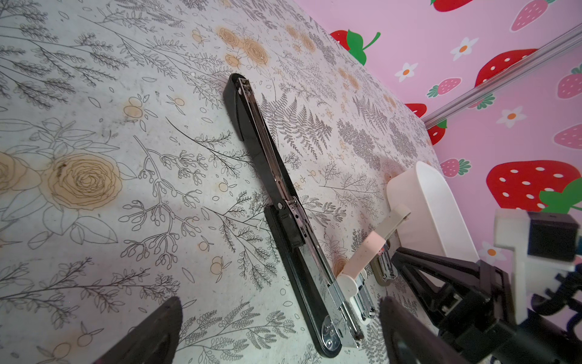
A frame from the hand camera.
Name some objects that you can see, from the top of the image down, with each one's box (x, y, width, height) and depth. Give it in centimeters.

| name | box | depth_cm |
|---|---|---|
| black long-arm stapler | [223, 74, 187, 283] | 18.6 |
| white plastic bin | [386, 161, 93, 101] | 30.8 |

